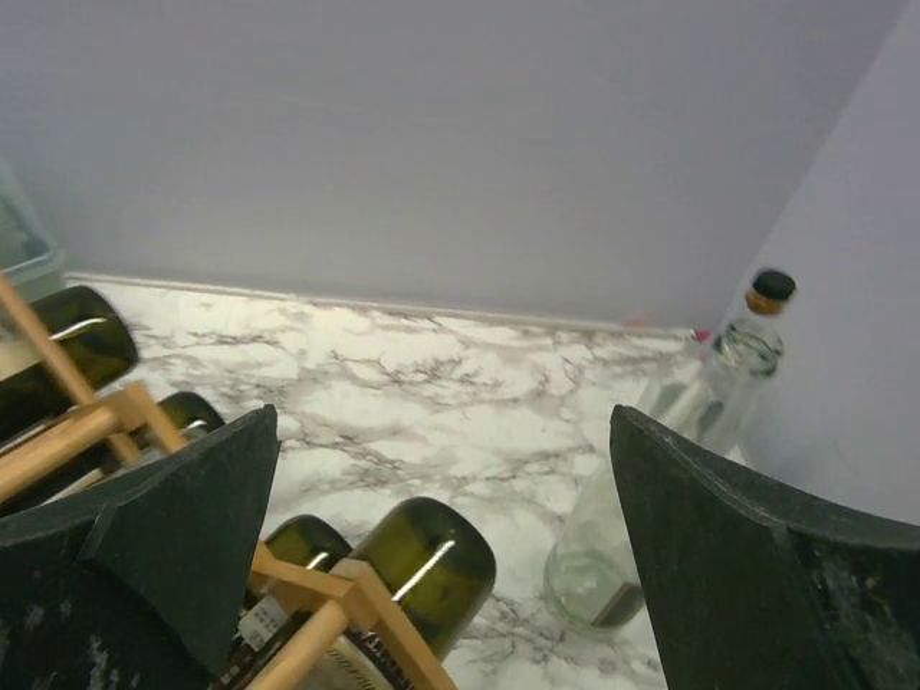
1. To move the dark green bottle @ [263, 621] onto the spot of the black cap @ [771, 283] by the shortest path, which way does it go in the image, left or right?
Right
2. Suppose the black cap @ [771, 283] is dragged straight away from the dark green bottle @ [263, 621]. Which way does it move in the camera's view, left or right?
Right
